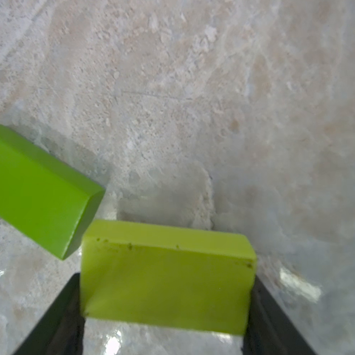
Q1. Along the gripper's pointing direction, would the green block near <28, 189> lie beyond a 0.009 m advance?
A1. Yes.

Q2. Tell me the sideways distance I'd have to cover to line up with the green block near <28, 189>. A rough figure will do.
A2. Left 0.06 m.

Q3. In the wrist-mounted camera's frame, is an up or a down shift needed to point at the lime-yellow block near <167, 279>?
A3. Up.

Q4. Homework: in the wrist camera image, how far above or below the gripper axis is the green block near <28, 189>? A rough figure will do.
A4. Up 0.03 m.

